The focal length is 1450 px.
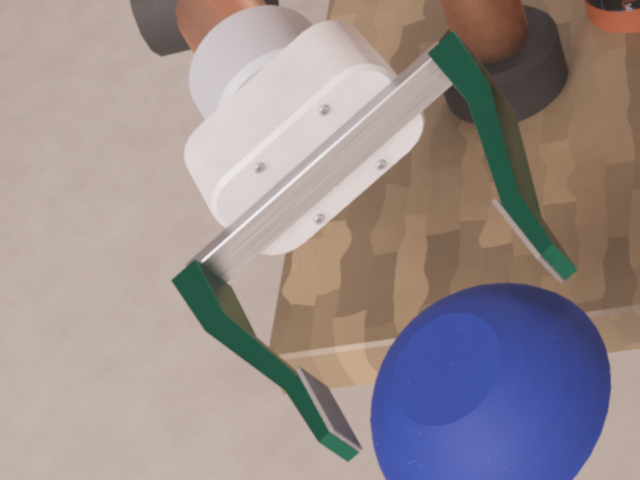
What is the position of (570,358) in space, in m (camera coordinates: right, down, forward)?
(0.081, 0.038, 0.468)

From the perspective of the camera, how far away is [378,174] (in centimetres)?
59.5

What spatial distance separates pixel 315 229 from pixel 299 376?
0.310 feet

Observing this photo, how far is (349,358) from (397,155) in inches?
5.72

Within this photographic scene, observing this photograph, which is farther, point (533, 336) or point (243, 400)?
point (243, 400)

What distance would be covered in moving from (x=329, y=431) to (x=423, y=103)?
0.146 m

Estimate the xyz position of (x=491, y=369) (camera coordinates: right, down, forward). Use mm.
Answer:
(55, 42, 466)

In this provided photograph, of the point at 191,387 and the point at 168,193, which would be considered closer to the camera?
the point at 191,387

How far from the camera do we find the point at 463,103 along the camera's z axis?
0.772m

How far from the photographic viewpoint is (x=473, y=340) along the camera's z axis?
47.6 cm

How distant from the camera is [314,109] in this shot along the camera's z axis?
562 mm

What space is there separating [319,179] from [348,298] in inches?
6.14

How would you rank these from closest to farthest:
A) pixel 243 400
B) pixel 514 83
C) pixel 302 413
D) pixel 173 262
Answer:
pixel 302 413, pixel 514 83, pixel 243 400, pixel 173 262

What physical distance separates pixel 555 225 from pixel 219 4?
0.200 meters

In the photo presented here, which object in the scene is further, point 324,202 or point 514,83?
point 514,83

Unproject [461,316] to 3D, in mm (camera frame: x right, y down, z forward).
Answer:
(47, 26, 483)

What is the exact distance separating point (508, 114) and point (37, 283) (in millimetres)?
1429

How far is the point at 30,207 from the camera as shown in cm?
202.0

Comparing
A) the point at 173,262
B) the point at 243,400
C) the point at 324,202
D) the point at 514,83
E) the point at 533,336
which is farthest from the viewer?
the point at 173,262

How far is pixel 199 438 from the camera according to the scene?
1.605 meters

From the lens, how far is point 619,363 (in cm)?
148.7

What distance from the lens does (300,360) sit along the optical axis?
0.709 metres

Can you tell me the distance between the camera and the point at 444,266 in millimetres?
716
